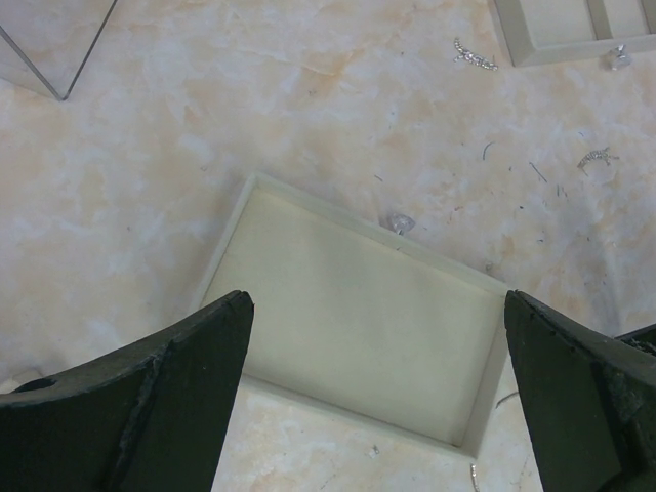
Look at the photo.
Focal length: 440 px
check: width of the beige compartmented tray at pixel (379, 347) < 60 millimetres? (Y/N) N
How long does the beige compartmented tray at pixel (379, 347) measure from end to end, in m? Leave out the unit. 0.233
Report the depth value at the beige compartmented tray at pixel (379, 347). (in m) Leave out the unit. 0.332
